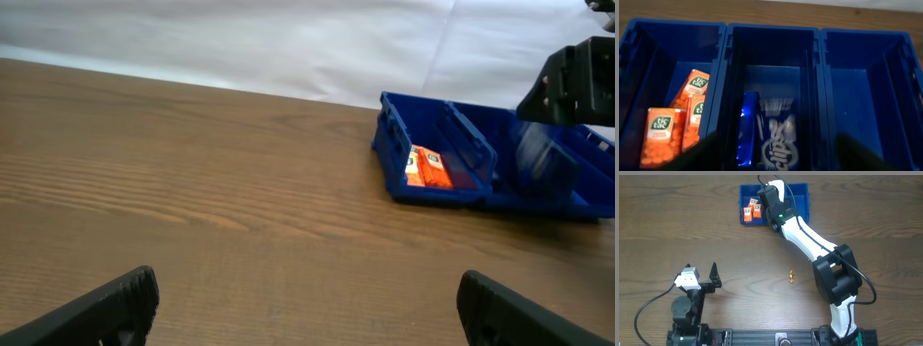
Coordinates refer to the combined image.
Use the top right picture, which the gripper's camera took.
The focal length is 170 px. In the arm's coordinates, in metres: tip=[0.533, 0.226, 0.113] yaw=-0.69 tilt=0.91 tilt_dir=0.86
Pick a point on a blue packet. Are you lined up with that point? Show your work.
Blue packet: at (772, 139)
Going straight down, the gripper lands at: (778, 142)
Gap right in the picture: about -0.007 m
Gap up in the picture: about 0.002 m
Picture right, in the arm's axes = (cos(yaw), sin(yaw)) = (cos(-0.69), sin(-0.69)) = (0.771, -0.637)
Picture up, in the arm's axes = (-sin(yaw), cos(yaw)) = (0.637, 0.771)
Move = gap right * picture right + gap up * picture up = -0.007 * (0.771, -0.637) + 0.002 * (0.637, 0.771) = (-0.004, 0.006) m
Target = tip + move = (0.533, 0.226) + (-0.004, 0.006) = (0.529, 0.232) m
Length of the move = sqrt((-0.004)^2 + 0.006^2) = 0.007 m
Lined up (within 0.02 m)? 0.007 < 0.02, so yes
